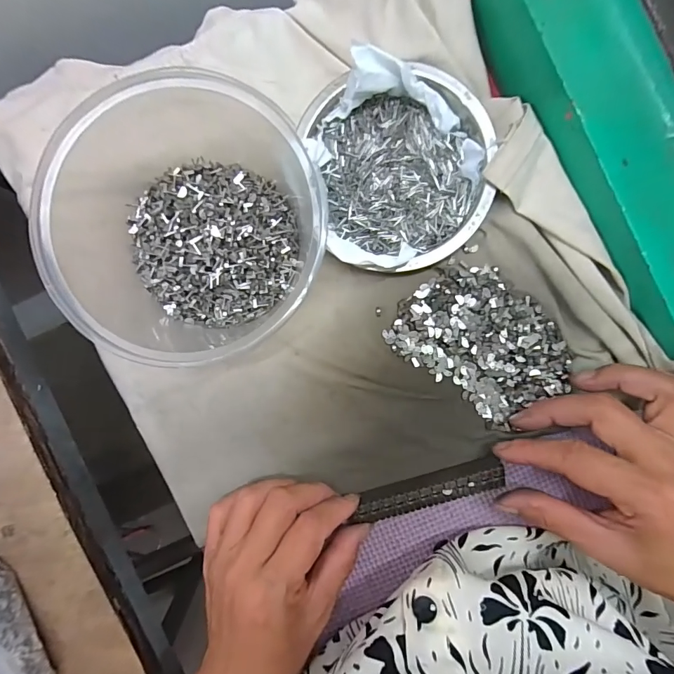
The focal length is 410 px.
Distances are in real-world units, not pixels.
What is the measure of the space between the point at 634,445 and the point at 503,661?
0.125m

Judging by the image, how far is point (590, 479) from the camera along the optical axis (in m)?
0.209

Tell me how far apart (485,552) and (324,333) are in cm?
16.6

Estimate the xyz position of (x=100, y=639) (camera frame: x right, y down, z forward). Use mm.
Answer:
(-140, 179, 239)

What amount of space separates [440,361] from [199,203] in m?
0.179

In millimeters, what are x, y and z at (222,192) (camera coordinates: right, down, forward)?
(-70, -88, 247)

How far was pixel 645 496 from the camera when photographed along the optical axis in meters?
0.194

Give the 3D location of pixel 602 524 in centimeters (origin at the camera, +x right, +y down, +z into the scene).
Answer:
(14.3, 10.1, 21.9)

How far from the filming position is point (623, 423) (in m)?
0.210

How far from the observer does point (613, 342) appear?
245 mm

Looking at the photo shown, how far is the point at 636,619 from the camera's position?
1.071 ft

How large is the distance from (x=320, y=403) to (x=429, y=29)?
23.9cm

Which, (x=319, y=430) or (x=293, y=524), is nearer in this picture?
(x=293, y=524)

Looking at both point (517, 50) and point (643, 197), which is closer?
point (643, 197)

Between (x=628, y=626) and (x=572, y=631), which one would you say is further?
(x=628, y=626)

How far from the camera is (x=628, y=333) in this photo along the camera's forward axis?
24.0cm

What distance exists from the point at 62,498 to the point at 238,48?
0.309m

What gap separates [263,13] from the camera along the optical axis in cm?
27.1

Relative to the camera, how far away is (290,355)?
0.261m

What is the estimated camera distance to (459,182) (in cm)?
25.9

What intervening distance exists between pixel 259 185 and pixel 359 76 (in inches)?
3.28
